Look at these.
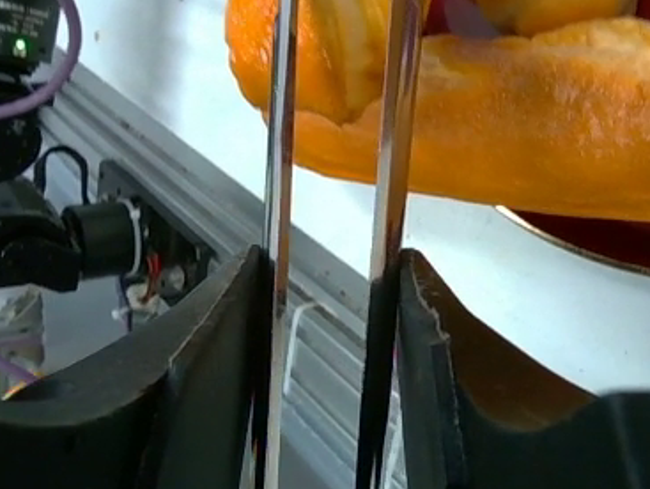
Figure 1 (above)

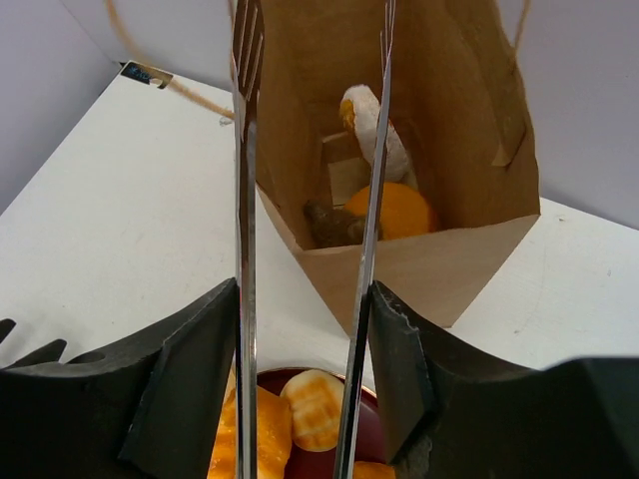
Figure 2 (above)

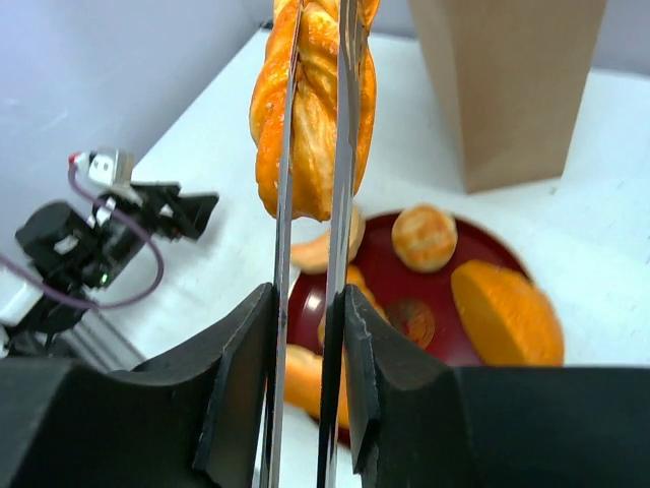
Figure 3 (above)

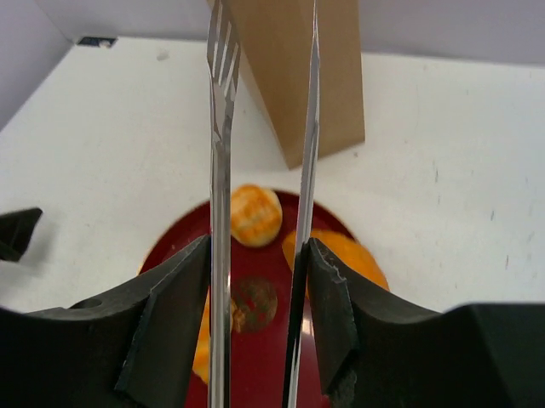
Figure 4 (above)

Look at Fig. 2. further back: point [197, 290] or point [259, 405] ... Point [197, 290]
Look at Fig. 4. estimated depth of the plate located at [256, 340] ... 38.7 cm
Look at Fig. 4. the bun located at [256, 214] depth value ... 40.9 cm
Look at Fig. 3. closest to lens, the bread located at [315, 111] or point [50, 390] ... Point [50, 390]
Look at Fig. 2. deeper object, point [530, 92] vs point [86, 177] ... Point [86, 177]
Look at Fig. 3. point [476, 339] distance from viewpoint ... 42.7 cm
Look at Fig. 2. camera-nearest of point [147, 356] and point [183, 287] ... Point [147, 356]
